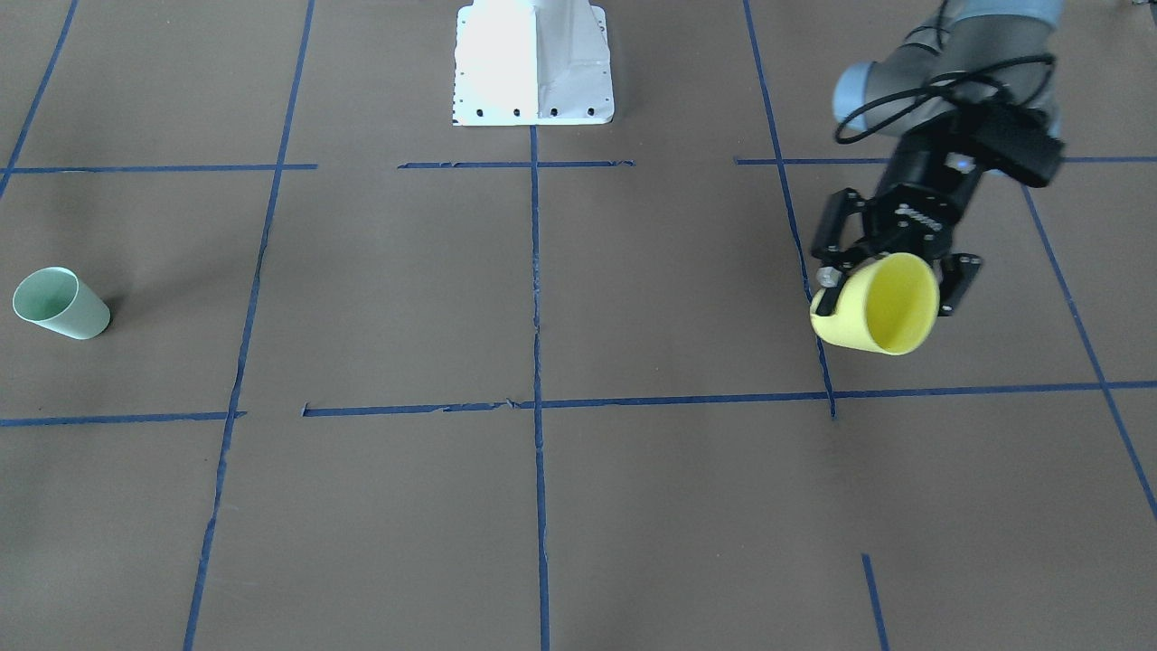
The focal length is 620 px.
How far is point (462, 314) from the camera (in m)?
0.883
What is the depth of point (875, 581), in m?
0.759
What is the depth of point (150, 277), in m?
0.882
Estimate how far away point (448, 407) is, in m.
0.825
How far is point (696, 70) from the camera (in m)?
1.098
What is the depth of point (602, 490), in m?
0.790
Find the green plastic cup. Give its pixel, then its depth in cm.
(61, 301), 82.2 cm
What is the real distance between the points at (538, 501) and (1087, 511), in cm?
71.3
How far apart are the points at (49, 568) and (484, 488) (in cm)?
50.8
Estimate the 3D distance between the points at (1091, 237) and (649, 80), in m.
0.751
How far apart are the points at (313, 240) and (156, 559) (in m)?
0.454
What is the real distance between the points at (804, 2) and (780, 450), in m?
0.875
